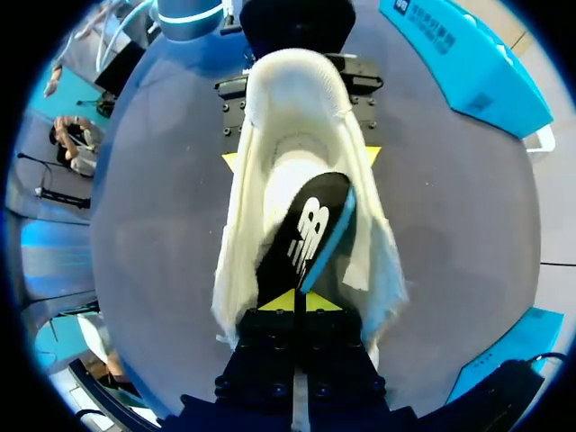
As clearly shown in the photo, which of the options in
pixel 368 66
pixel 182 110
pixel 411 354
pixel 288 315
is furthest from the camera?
pixel 182 110

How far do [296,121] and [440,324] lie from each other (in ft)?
0.86

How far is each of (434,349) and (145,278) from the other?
38.4 cm

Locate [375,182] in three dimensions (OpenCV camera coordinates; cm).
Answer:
(7.3, -3.8, 17.3)

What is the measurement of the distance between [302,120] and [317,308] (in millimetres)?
108

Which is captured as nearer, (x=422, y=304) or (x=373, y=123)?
(x=373, y=123)

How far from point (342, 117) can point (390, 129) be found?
13.2 cm

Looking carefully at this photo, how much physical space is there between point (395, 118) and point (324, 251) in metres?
0.18

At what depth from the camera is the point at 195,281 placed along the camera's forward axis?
0.17 meters

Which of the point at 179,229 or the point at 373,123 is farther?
the point at 179,229

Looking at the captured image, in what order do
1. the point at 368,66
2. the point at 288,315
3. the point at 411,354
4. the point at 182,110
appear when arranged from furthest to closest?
the point at 182,110
the point at 411,354
the point at 368,66
the point at 288,315

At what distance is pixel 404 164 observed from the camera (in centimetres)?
17.4

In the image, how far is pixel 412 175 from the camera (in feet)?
0.57

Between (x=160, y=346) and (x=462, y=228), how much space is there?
0.43 metres

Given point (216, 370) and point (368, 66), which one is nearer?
point (368, 66)

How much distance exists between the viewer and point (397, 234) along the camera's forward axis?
0.17m

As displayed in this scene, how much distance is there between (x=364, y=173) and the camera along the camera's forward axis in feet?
0.29

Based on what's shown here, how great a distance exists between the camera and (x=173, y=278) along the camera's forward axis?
6.83 inches

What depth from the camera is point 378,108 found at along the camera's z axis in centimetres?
17.9

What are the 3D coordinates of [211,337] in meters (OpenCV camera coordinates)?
(-0.101, 0.131, 0.167)

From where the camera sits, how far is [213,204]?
0.18 meters

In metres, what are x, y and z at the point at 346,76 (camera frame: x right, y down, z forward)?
(0.035, -0.109, 0.109)

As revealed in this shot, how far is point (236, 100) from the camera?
0.399 feet
